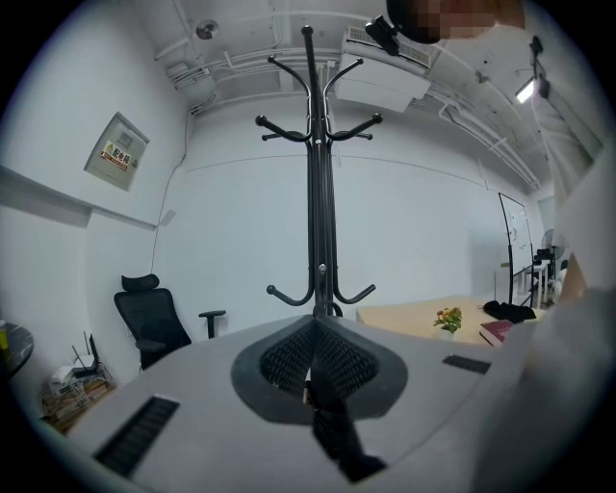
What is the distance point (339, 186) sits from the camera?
1.231 m

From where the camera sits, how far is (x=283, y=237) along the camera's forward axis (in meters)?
1.150

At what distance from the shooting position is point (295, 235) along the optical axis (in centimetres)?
115.6

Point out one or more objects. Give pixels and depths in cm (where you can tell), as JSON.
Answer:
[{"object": "coat stand", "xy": [318, 193], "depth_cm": 25.7}, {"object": "thin black strap", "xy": [334, 438]}]

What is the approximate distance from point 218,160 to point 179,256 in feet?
3.427

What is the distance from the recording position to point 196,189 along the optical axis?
1.194 m

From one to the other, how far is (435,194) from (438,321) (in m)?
1.466

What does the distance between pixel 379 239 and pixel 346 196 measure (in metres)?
0.464

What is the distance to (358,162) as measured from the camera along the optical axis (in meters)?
1.275

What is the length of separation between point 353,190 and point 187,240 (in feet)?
5.241

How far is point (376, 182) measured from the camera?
1250mm

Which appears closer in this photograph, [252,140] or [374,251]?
[374,251]

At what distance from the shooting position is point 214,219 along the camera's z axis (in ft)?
3.782

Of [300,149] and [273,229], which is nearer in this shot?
[273,229]

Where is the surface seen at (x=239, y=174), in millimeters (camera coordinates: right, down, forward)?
(-683, -674, 1226)

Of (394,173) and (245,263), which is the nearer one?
(245,263)

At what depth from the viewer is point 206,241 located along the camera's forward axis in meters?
1.119

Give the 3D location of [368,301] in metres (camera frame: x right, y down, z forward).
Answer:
(0.469, 0.464, 1.099)
